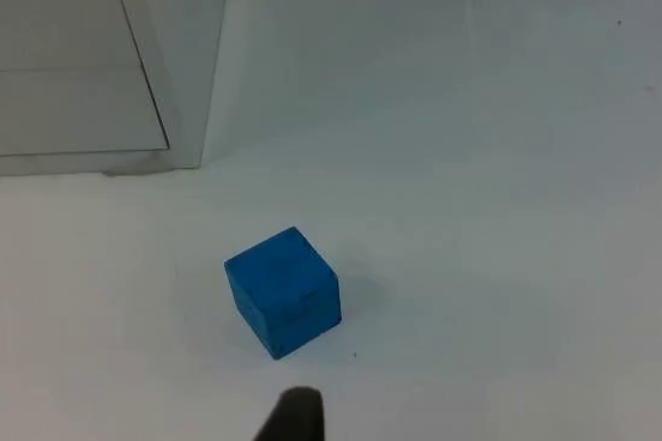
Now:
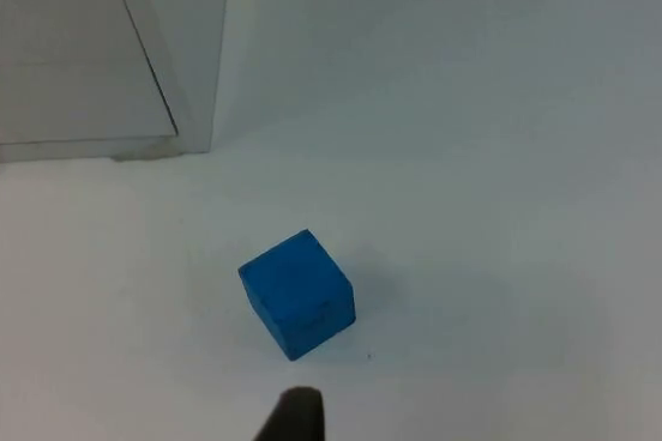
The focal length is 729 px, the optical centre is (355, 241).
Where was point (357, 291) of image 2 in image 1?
[344, 290]
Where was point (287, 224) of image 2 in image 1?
[274, 233]
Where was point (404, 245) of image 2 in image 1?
[391, 251]
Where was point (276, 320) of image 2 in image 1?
[261, 309]
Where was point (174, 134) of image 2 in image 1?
[165, 148]
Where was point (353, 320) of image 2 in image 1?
[339, 320]
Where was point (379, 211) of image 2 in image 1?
[366, 221]
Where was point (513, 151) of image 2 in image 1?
[497, 167]
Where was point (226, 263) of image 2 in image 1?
[212, 265]
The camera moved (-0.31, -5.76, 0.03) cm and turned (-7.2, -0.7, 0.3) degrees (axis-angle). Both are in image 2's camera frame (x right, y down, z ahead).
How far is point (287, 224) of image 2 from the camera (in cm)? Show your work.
In image 1: (274, 233)
Lens distortion: small
Without the rotation = (274, 233) rotated by (7.2, 0.7, -0.3) degrees = (282, 141)
Parallax in y = 141 - 224 = -83 px
Pixels from centre = 141 - 241 = -100 px
Depth = (focal length * move down - pixels from centre * move ahead) / parallax = (729 * (-5.76) - (-100) * 0.03) / (-83) = (-4199.04 - (-3)) / (-83) = -4196.04 / (-83) = 50.6 cm
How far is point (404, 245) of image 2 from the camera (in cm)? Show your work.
In image 1: (391, 251)
Lens distortion: small
Without the rotation = (391, 251) rotated by (7.2, 0.7, -0.3) degrees = (400, 159)
Parallax in y = 159 - 245 = -86 px
Pixels from centre = 159 - 241 = -82 px
Depth = (focal length * move down - pixels from centre * move ahead) / parallax = (729 * (-5.76) - (-82) * 0.03) / (-86) = (-4199.04 - (-2.46)) / (-86) = -4196.58 / (-86) = 48.8 cm
